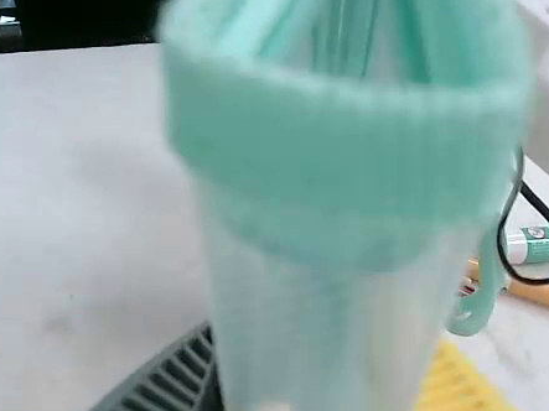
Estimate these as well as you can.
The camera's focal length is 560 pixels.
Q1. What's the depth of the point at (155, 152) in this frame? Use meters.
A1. 0.369

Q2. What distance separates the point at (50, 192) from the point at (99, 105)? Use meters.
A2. 0.091

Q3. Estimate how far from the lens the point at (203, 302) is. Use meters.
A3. 0.285

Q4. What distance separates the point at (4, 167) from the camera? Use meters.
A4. 0.353

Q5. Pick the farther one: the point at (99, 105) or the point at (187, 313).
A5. point at (99, 105)

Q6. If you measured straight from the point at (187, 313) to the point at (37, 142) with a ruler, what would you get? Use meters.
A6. 0.173

